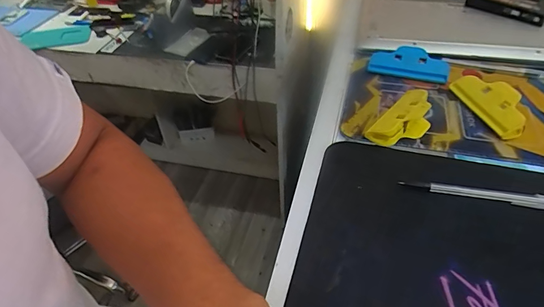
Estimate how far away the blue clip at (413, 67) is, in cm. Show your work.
Opposite edges: (370, 56), (449, 69)
True span ~ 10.7 cm
Span in pixels = sqrt((449 - 370)**2 + (69 - 56)**2) = 80 px
Focal length ~ 370 px
Distance = focal length * true span / span in pixels = 370 * 10.7 / 80 = 49.5 cm
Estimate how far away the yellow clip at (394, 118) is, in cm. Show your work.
Opposite edges: (371, 142), (427, 90)
True span ~ 8.2 cm
Span in pixels = sqrt((427 - 371)**2 + (142 - 90)**2) = 76 px
Distance = focal length * true span / span in pixels = 370 * 8.2 / 76 = 39.9 cm
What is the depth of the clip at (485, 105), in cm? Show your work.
Opposite edges: (459, 77), (520, 135)
True span ~ 9.5 cm
Span in pixels = sqrt((520 - 459)**2 + (135 - 77)**2) = 84 px
Distance = focal length * true span / span in pixels = 370 * 9.5 / 84 = 41.8 cm
